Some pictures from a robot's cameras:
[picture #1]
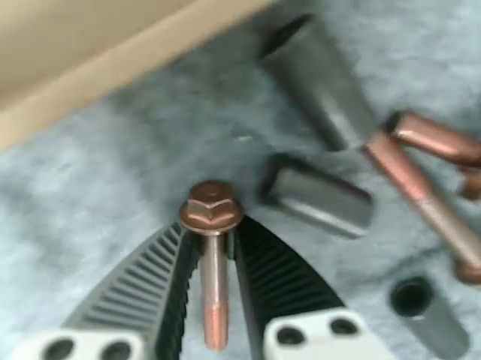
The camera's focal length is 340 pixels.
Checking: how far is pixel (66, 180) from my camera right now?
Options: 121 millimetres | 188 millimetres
121 millimetres
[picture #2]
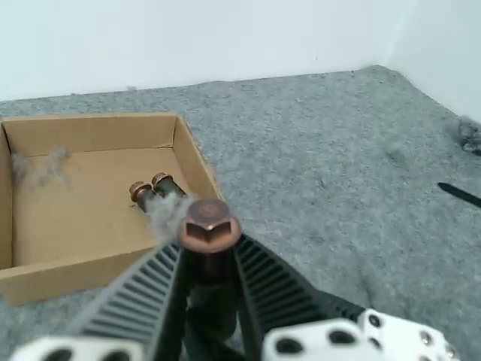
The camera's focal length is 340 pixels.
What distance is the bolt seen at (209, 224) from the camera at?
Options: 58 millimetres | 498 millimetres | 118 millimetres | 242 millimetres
118 millimetres
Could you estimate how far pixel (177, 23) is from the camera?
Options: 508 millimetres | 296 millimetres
508 millimetres
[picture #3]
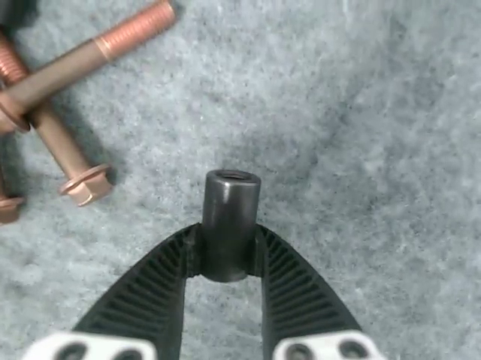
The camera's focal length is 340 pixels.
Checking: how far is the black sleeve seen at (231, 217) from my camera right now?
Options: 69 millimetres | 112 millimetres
112 millimetres
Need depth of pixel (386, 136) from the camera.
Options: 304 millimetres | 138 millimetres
138 millimetres
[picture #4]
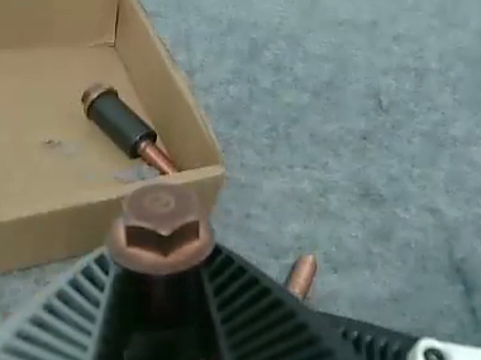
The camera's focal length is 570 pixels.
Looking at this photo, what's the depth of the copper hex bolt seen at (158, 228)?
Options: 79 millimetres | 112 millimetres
112 millimetres
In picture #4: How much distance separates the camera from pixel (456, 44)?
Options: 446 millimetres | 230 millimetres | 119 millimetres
446 millimetres
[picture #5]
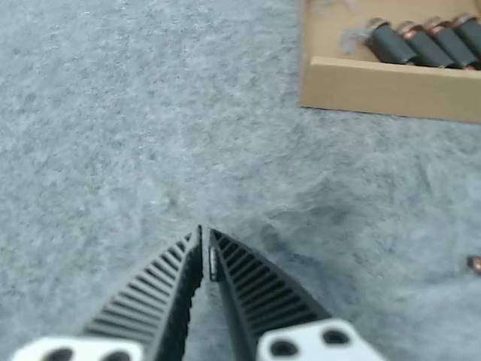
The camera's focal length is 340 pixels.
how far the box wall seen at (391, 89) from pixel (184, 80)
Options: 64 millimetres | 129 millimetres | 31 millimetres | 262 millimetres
129 millimetres
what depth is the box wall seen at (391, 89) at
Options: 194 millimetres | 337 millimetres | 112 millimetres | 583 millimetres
194 millimetres
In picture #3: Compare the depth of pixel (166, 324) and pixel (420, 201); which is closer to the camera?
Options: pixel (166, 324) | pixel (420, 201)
pixel (166, 324)
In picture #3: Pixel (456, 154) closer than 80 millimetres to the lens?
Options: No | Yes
No
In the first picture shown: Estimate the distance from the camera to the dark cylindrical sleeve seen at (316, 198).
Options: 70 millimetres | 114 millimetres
114 millimetres
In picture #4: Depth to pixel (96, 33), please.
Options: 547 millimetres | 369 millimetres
369 millimetres
